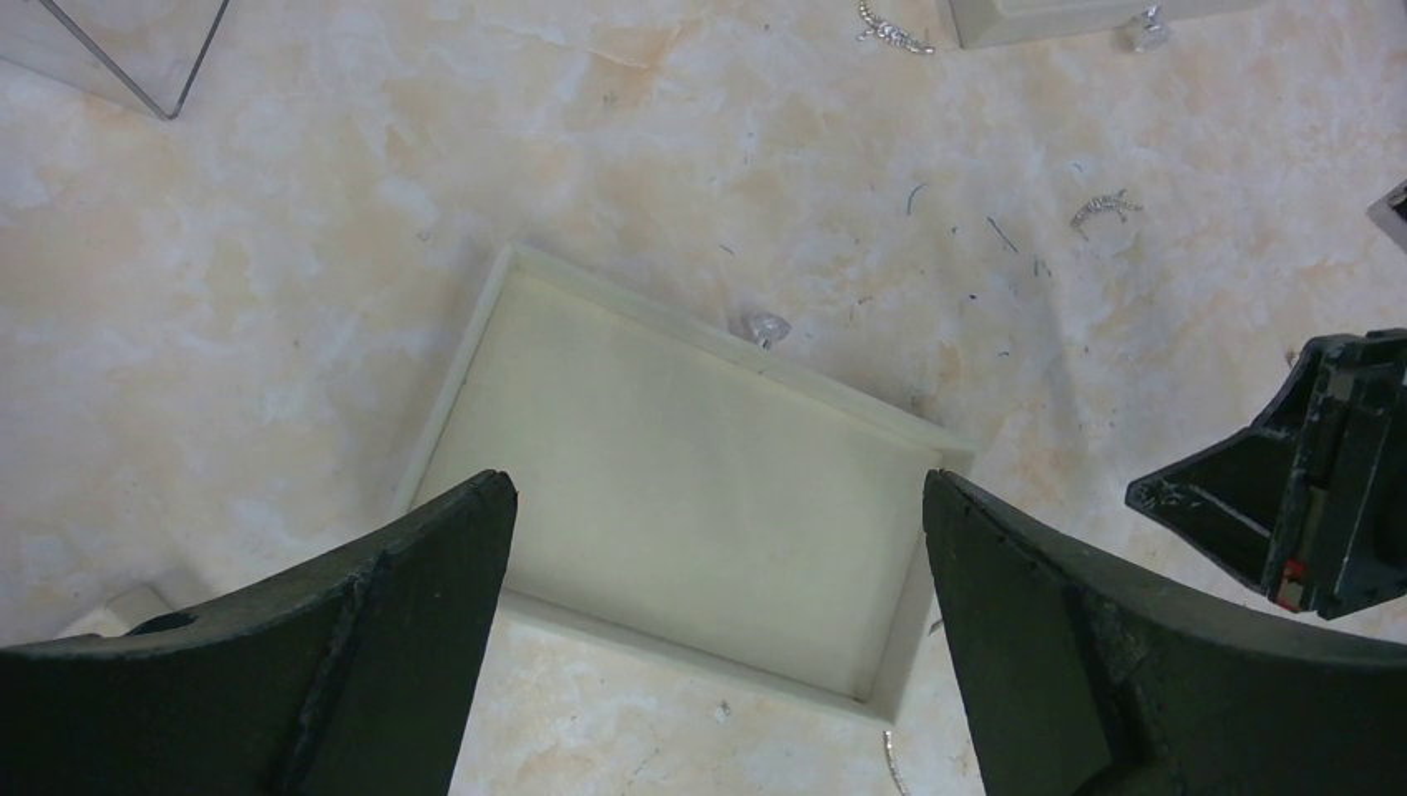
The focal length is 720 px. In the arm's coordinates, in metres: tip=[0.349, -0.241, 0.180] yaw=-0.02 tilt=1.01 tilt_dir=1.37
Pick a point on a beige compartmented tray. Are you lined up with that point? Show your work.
Beige compartmented tray: pixel (715, 473)
Spot straight below the gripper: (614, 487)
Gap right in the image: about 0.045 m
Gap up in the image: about 0.006 m
Image right, in the arm's axes = (cos(yaw), sin(yaw)) = (cos(-0.02), sin(-0.02)) = (1.000, -0.020)
Image up, in the arm's axes = (-sin(yaw), cos(yaw)) = (0.020, 1.000)
Move = gap right * image right + gap up * image up = 0.045 * (1.000, -0.020) + 0.006 * (0.020, 1.000) = (0.045, 0.005) m
New position = tip + move = (0.349, -0.241) + (0.045, 0.005) = (0.394, -0.236) m
Distance to move = sqrt(0.045^2 + 0.005^2) = 0.045 m
Lined up (within 0.02 m)? 0.045 >= 0.02, so no
